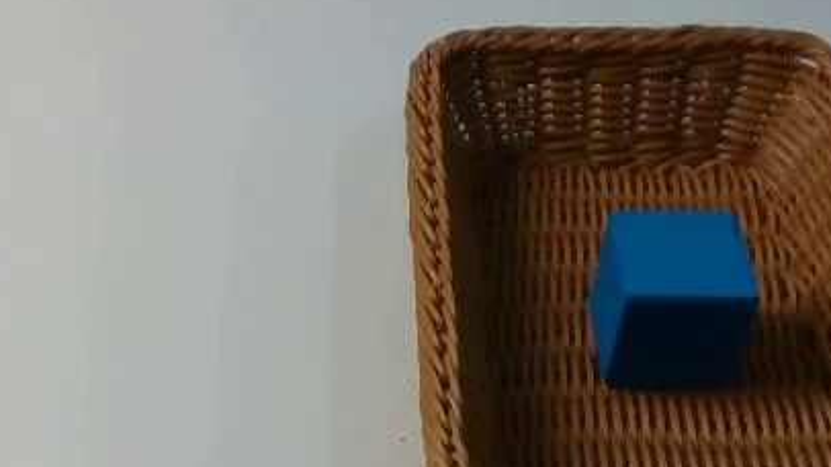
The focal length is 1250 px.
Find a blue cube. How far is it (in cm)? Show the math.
Position in the image: (676, 295)
Opposite edges: (672, 387), (676, 211)
Size in pixels = √((676 − 672)² + (387 − 211)²) = 176 px
True size ≈ 6.9 cm
Distance = focal length × true size ÷ size in pixels = 1250 × 6.9 ÷ 176 = 49.0 cm
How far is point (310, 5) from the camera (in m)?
0.721
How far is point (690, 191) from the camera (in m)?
0.593
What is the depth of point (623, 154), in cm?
60.5
